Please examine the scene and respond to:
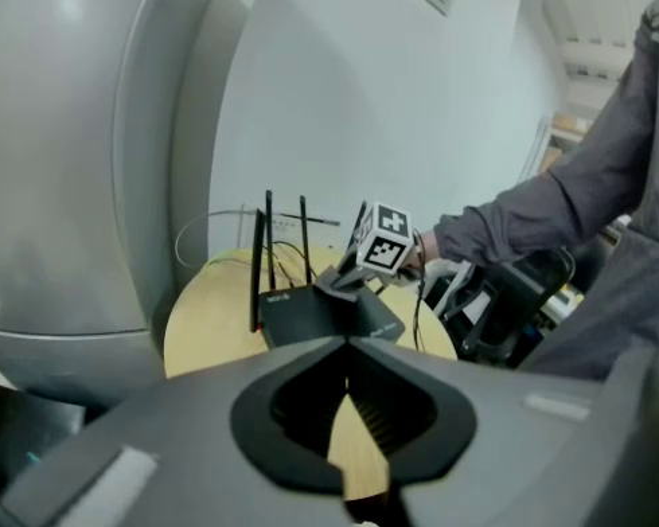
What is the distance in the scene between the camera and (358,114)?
1.495ft

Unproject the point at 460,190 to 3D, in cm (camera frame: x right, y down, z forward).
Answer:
(55.0, -30.3, 71.9)

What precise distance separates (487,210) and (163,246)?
88.8cm

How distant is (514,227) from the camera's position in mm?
228

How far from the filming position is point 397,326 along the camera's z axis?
1.204 ft

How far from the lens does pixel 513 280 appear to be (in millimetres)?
662

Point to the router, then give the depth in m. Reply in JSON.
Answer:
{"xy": [314, 316], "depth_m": 0.348}

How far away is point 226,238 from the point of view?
56.0 centimetres

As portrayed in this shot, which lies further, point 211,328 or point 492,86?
point 492,86

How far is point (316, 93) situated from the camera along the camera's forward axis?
1.313 feet

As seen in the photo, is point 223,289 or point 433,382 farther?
point 223,289

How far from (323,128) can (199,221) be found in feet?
1.723

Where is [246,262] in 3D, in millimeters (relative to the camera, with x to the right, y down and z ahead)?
(-199, 0, 474)

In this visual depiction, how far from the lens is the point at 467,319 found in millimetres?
847

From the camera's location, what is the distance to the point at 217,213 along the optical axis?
1.669 feet

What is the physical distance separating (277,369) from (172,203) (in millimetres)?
770

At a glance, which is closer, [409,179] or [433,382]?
[433,382]

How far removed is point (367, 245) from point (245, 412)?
0.838ft
